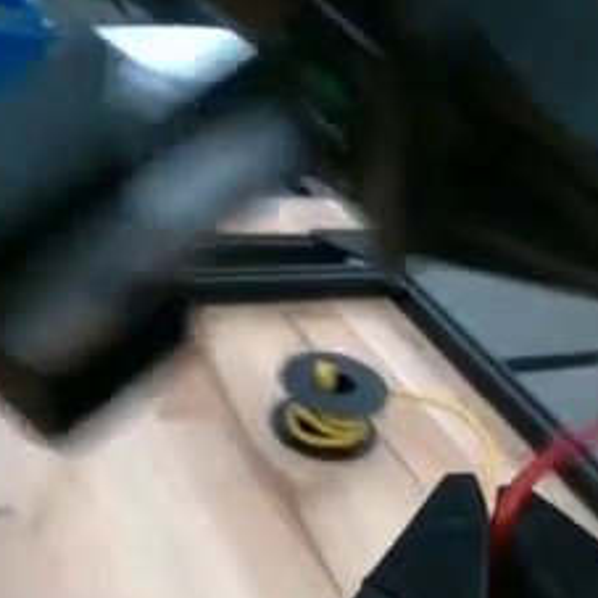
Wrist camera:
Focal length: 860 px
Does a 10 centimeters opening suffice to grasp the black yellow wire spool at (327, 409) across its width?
yes
